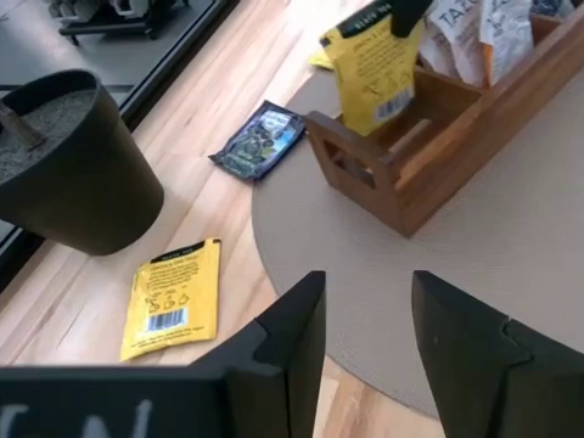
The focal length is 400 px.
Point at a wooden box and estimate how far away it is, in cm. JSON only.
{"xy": [398, 169], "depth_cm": 20.1}
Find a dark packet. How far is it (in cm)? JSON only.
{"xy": [263, 140], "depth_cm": 32.6}
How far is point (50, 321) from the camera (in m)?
0.28
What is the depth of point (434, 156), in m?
0.21
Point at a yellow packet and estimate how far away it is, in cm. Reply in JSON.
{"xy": [174, 302], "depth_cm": 25.4}
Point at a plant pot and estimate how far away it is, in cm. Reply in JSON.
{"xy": [84, 198], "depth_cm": 25.7}
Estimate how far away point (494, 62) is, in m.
0.23
